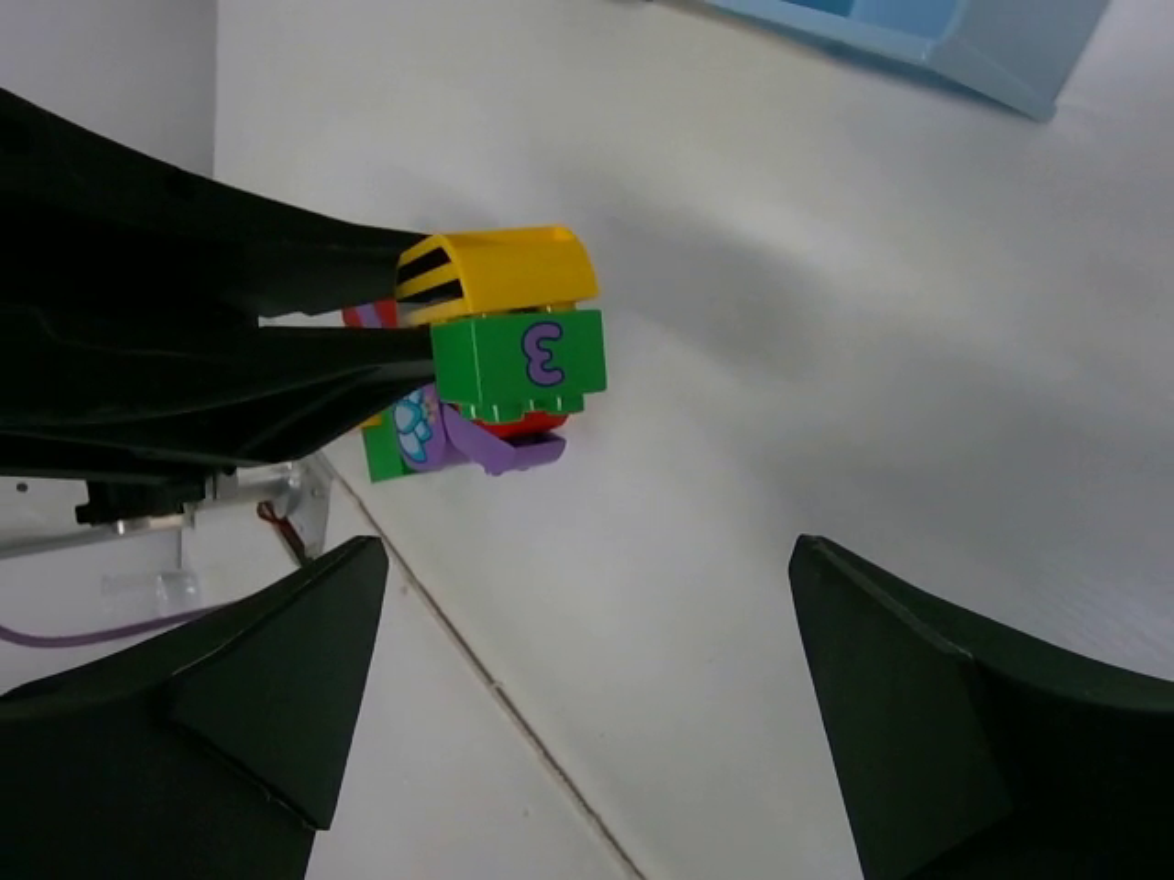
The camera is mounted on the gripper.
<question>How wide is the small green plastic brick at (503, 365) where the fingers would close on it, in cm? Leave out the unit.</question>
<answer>2.2</answer>
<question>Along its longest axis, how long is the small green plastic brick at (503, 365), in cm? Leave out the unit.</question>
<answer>3.9</answer>
